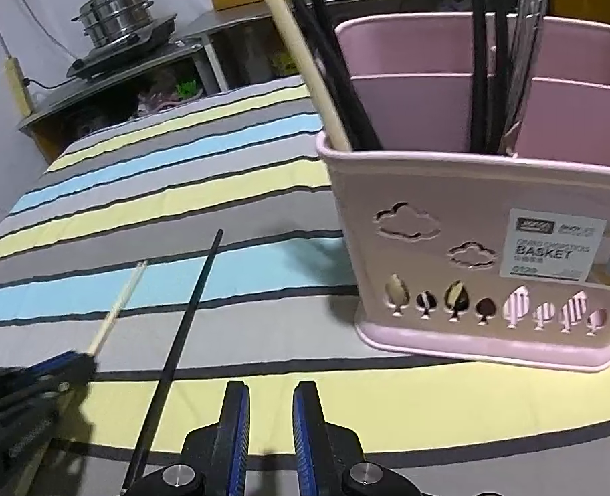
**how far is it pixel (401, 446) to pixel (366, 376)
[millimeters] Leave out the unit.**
41

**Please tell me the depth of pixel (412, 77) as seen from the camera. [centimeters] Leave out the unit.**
15.6

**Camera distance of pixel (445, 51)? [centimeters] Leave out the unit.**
18.2

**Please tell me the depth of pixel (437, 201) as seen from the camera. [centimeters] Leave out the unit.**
13.9

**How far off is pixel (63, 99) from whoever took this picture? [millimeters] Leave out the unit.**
1156

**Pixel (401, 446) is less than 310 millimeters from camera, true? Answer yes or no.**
Yes

